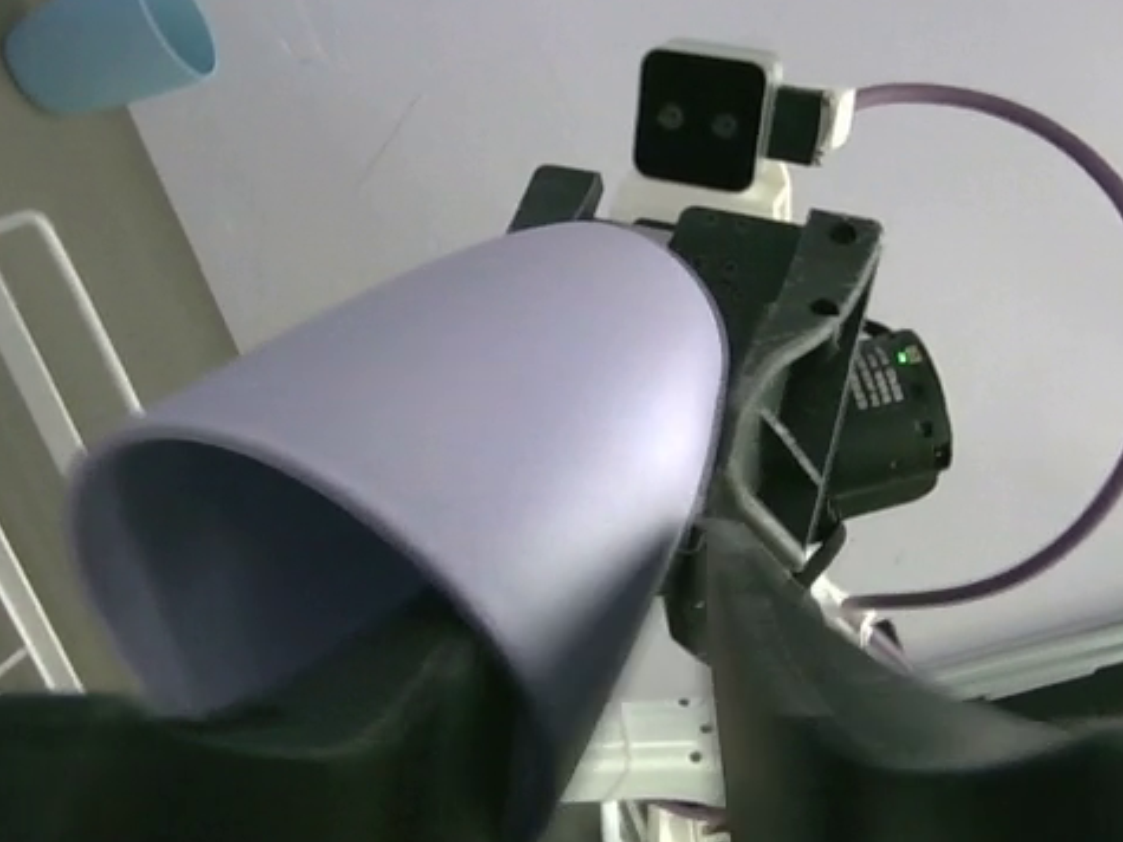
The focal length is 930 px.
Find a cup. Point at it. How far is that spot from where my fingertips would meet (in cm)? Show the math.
Where the fingertips would meet: at (611, 539), depth ≈ 14.9 cm
Cup: at (124, 39), depth ≈ 54.1 cm
Ahead = object depth − fingertip depth = 54.1 − 14.9 = 39.2 cm
Right of the fingertips ≈ -28.6 cm
Down from the fingertips ≈ -24.5 cm
Distance = √(ahead² + right² + down²) = √(39.2² + (-28.6)² + (-24.5)²) = 54.4 cm
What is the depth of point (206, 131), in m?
0.721
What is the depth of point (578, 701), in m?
0.112
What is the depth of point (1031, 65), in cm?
68.8
